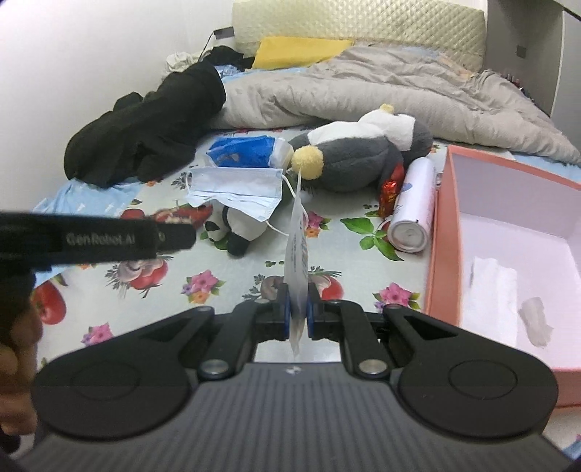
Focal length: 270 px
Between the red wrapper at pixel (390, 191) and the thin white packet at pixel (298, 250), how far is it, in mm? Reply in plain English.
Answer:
The vector from the thin white packet at pixel (298, 250) to the red wrapper at pixel (390, 191) has a length of 309 millimeters.
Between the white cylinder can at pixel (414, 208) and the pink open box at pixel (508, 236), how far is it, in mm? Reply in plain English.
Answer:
The vector from the pink open box at pixel (508, 236) to the white cylinder can at pixel (414, 208) has a length of 202 millimeters.
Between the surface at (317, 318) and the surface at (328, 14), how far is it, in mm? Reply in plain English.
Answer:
The vector from the surface at (328, 14) to the surface at (317, 318) has a length of 1987 millimeters.
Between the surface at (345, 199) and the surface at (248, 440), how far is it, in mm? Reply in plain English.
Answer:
The vector from the surface at (248, 440) to the surface at (345, 199) has a length of 437 millimeters.
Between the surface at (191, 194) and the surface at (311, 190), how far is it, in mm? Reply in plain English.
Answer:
The vector from the surface at (311, 190) to the surface at (191, 194) has a length of 209 millimeters.
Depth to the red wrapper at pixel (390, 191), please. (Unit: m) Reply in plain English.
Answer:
The red wrapper at pixel (390, 191) is at a depth of 0.392 meters.
